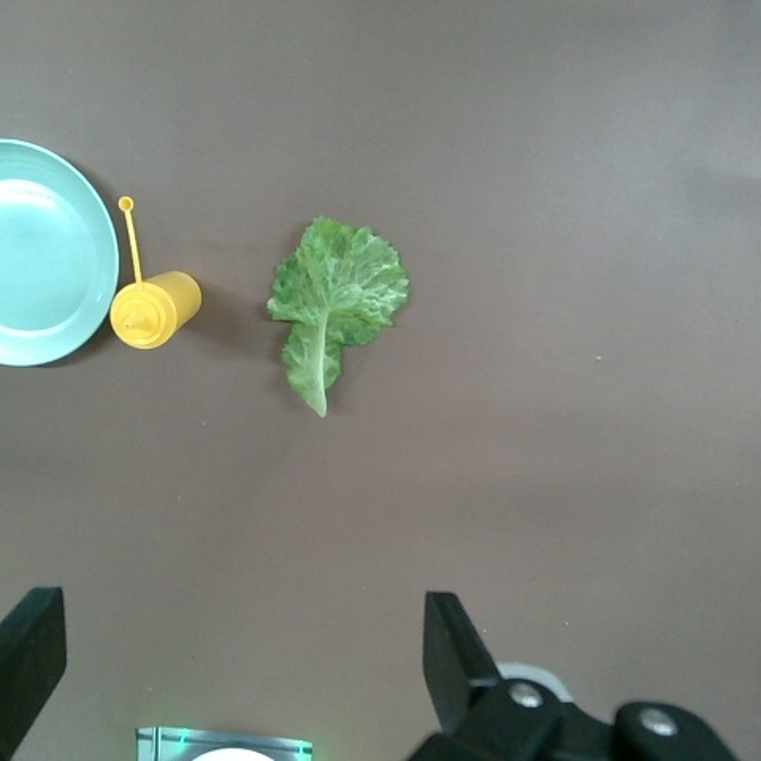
Along the line the hand is pointing, how far ahead of the fingertips does the leaf lie?
Answer: 40.0 centimetres
Gripper needs to face the leaf. What's the shift across and up/down?
Answer: 6.0 centimetres right, 10.1 centimetres up
